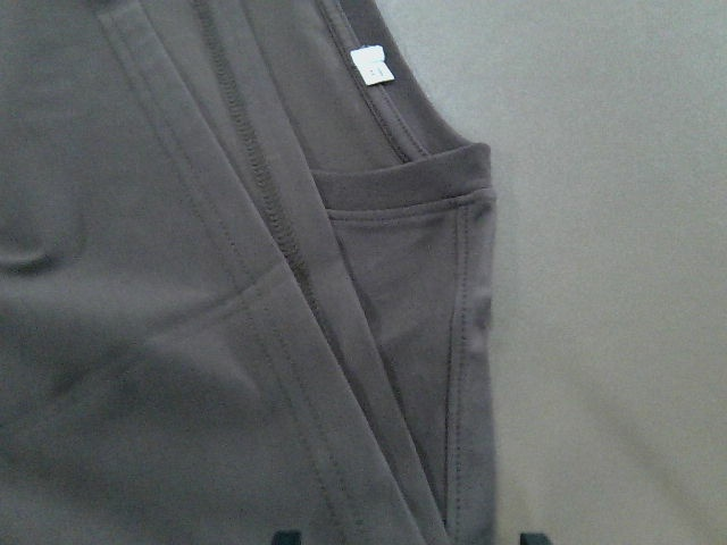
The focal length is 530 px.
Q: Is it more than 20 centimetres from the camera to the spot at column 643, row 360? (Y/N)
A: N.
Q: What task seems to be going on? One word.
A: Folding
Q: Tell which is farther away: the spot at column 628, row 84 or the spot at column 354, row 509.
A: the spot at column 628, row 84
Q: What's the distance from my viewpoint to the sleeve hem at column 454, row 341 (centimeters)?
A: About 17.7 centimetres.
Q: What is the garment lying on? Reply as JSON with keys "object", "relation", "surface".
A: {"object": "dark grey garment", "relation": "on", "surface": "plain light grey-beige surface"}
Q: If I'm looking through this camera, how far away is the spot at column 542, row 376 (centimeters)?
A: It's 17.3 centimetres away.
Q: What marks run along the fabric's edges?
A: Lines of stitching run along the edges of the fabric.
